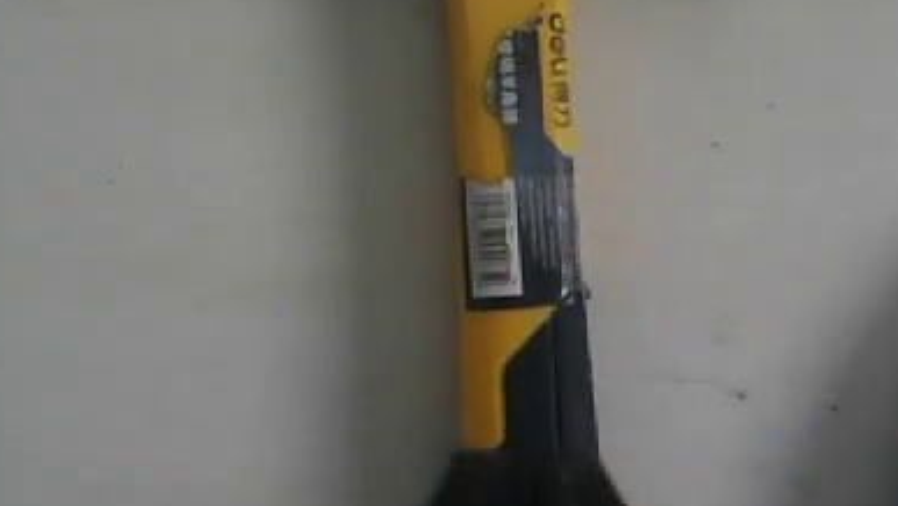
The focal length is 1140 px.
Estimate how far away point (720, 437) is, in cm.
25.3
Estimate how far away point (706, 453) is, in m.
0.253
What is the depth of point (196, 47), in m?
0.236
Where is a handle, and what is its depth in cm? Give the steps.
Location: (520, 333)
Edge pixels: (460, 204), (573, 200)
Size in the image = √((573 - 460)² + (204 - 200)²) = 113 px
Real size ≈ 2.3 cm
Distance = focal length · real size / size in the image = 1140 · 2.3 / 113 = 23.2 cm
